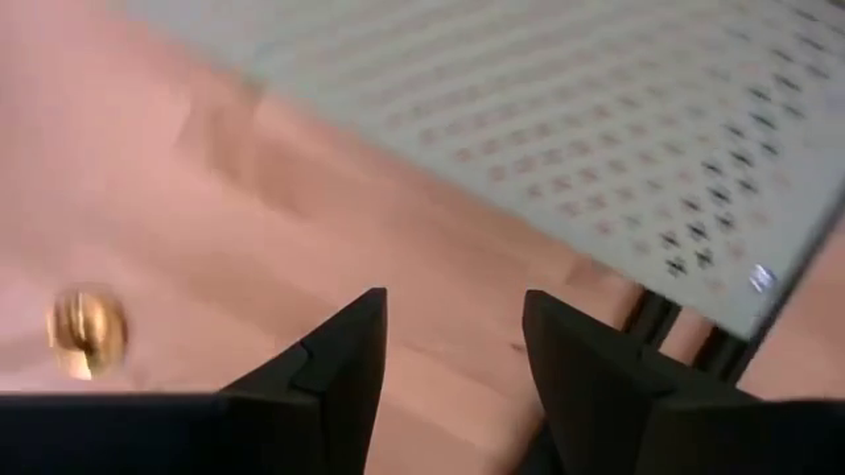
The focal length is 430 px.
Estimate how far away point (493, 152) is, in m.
0.304
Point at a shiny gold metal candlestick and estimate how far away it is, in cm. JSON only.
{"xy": [86, 321], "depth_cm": 34.3}
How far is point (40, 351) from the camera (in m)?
0.349
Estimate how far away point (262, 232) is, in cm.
32.4
